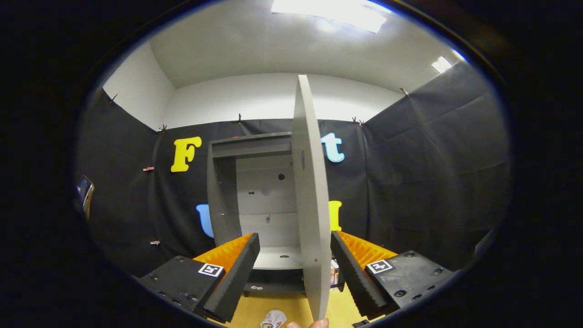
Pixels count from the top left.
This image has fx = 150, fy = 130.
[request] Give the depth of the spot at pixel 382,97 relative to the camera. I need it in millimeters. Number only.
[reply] 1426
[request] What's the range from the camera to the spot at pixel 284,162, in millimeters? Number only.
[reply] 808
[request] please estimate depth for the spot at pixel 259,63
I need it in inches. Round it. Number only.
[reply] 46
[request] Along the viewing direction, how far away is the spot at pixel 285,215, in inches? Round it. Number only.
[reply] 30
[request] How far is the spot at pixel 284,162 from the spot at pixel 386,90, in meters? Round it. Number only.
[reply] 1.92
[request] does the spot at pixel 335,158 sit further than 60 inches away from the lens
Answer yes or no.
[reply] No.
